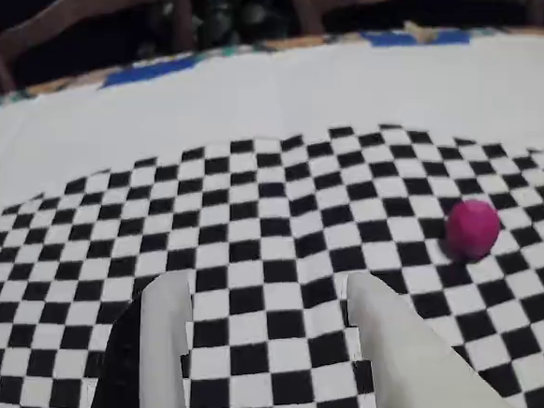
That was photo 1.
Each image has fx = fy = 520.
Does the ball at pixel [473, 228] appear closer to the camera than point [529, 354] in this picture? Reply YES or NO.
NO.
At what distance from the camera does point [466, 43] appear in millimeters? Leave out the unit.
556
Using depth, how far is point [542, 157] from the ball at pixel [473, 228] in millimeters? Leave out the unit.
149
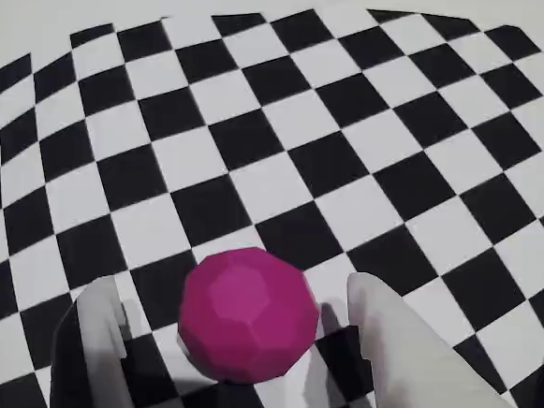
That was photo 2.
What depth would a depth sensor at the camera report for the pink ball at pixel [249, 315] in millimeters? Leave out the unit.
107
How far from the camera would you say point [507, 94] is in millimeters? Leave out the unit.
171
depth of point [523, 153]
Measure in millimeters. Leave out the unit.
158
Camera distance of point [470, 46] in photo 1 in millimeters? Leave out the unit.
549
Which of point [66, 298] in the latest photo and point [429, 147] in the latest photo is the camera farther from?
point [429, 147] in the latest photo
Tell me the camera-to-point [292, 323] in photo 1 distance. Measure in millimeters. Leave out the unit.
265
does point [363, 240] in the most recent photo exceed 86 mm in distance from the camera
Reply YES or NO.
YES.
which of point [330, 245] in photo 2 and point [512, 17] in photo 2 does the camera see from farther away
point [512, 17] in photo 2
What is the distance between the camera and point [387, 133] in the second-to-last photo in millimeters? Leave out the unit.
395
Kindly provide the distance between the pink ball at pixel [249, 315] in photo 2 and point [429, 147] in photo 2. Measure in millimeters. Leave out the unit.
89
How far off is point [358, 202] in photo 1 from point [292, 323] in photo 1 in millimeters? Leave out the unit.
104
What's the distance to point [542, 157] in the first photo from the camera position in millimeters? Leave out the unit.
364
